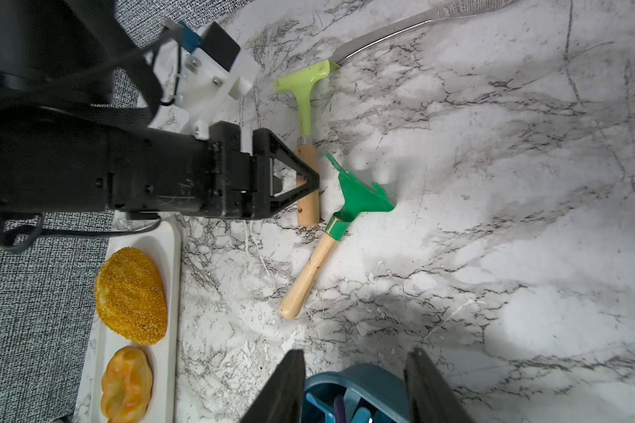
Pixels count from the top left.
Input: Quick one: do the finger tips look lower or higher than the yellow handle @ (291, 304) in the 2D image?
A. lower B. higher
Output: A
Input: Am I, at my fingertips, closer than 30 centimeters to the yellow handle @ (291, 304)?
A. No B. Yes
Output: B
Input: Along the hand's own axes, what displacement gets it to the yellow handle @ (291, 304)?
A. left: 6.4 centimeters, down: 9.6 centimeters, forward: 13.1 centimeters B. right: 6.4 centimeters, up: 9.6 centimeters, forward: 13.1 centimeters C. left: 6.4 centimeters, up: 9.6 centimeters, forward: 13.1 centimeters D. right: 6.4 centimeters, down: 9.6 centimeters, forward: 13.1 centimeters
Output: A
